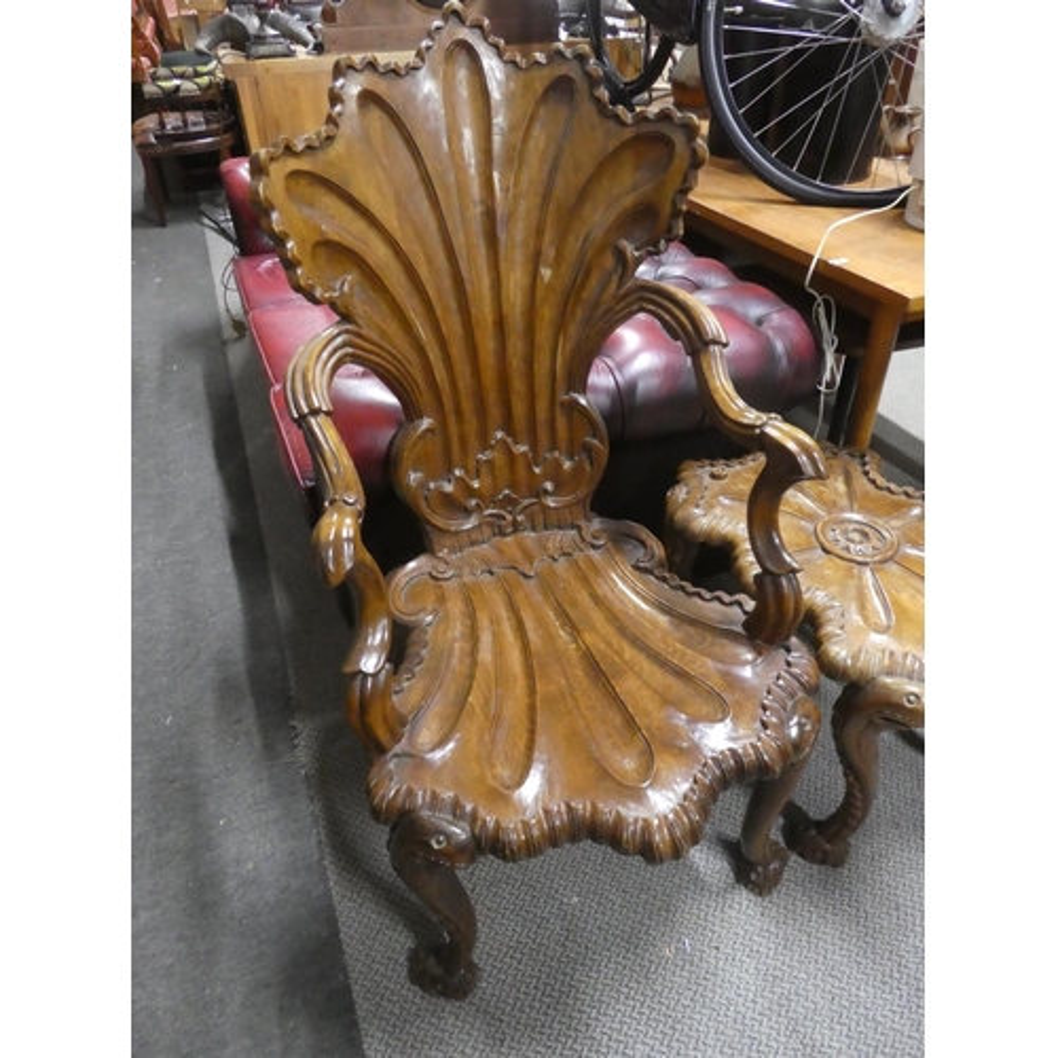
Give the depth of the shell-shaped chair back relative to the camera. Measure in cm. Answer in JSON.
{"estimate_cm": 129.6}

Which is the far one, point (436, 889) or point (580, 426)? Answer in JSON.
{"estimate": "point (580, 426)"}

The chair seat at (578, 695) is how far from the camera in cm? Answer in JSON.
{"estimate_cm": 117.2}

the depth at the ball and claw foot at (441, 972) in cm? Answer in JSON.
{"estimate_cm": 128.2}

